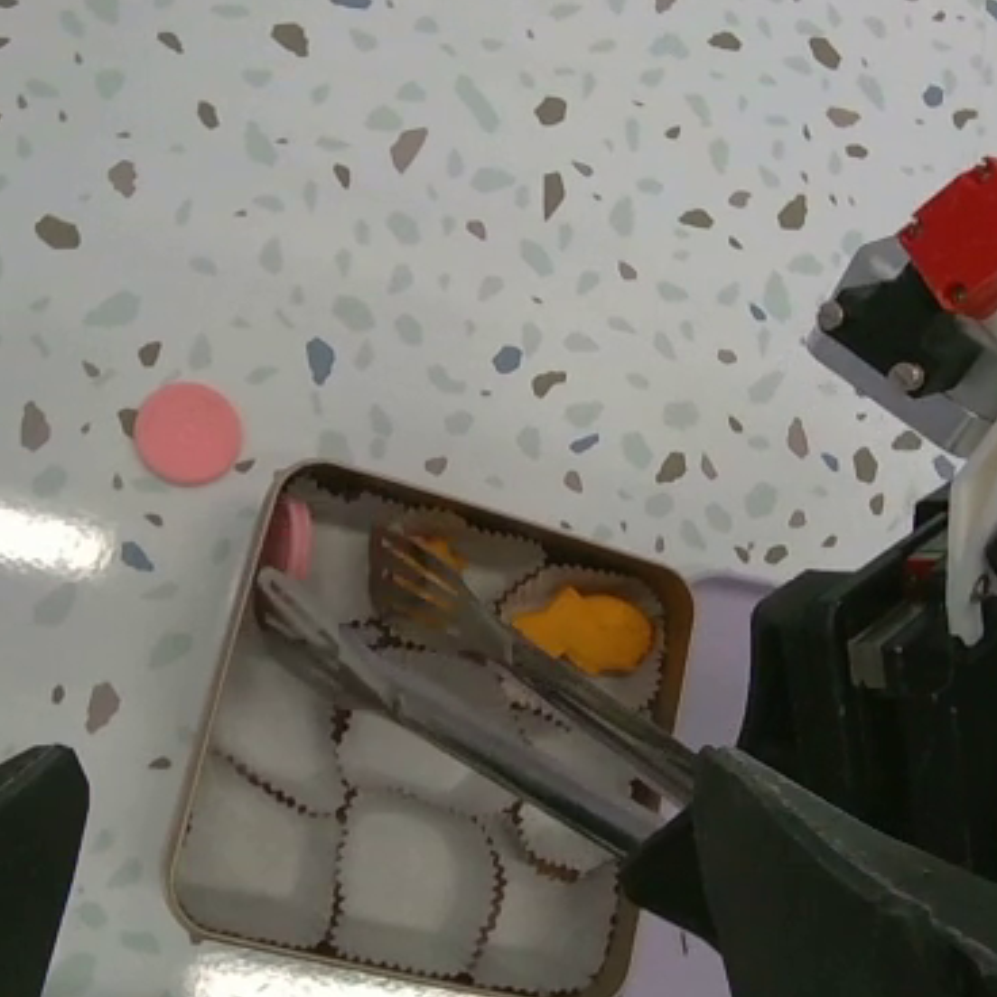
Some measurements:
Q1. Sharing only one half of the picture, left or right, which half would mostly show the pink disc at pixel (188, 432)?
A1. left

Q2. When adding a border on one side to centre the pink disc, which side gets the border, right or left?
A2. left

